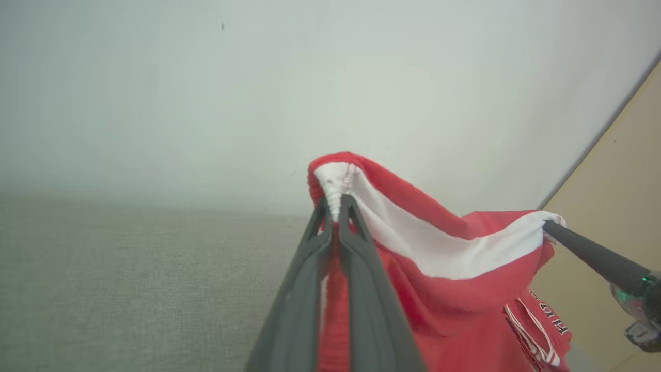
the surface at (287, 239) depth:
38.1 centimetres
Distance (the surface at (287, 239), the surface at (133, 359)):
22.4 centimetres
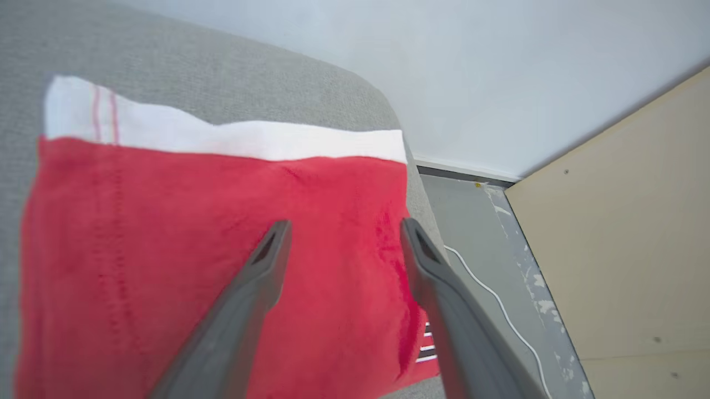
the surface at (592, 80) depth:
60.7 centimetres
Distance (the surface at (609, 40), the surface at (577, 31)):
9.2 centimetres
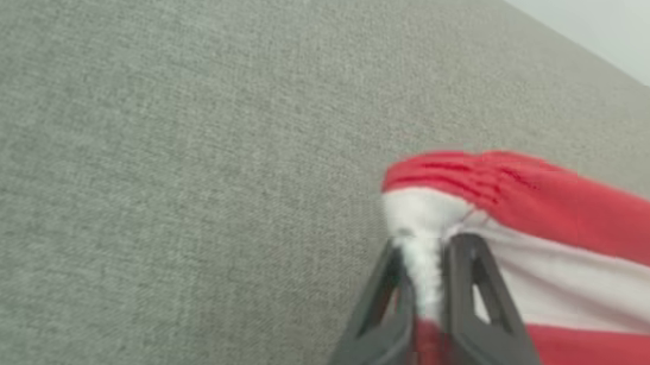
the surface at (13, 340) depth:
13.5 centimetres
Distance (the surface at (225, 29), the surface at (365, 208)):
8.4 centimetres
